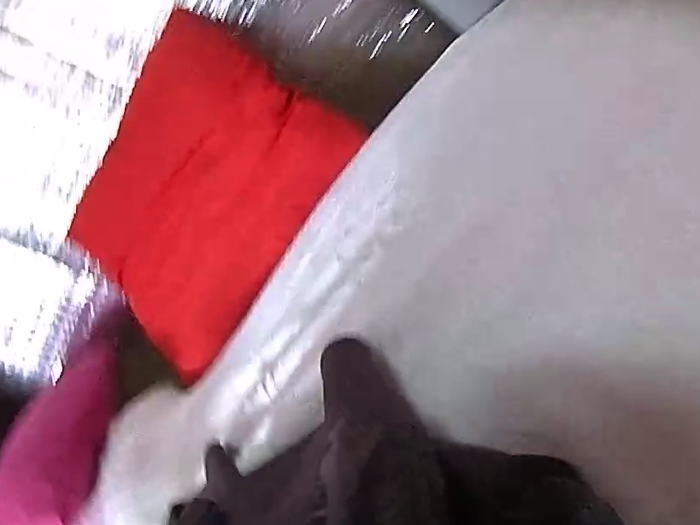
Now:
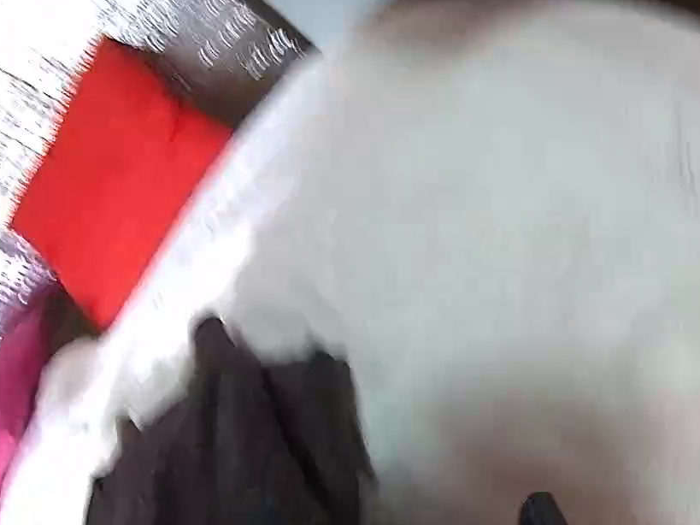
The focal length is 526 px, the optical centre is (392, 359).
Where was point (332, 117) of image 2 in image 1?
[559, 82]
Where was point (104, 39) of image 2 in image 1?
[179, 12]
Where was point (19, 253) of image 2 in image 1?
[83, 271]
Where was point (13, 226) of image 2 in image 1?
[74, 238]
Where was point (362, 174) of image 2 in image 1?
[687, 176]
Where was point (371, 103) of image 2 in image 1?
[638, 60]
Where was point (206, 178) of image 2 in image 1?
[325, 179]
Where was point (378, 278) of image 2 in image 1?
out of view
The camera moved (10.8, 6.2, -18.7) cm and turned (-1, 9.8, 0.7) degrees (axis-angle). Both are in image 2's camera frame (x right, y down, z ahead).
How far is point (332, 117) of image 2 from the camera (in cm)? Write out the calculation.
Match in image 1: (559, 82)
Lens distortion: too large to triangulate
Estimated depth ≈ 47.1 cm
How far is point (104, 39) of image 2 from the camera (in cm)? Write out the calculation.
Match in image 1: (179, 12)
Lens distortion: too large to triangulate
Estimated depth ≈ 73.1 cm
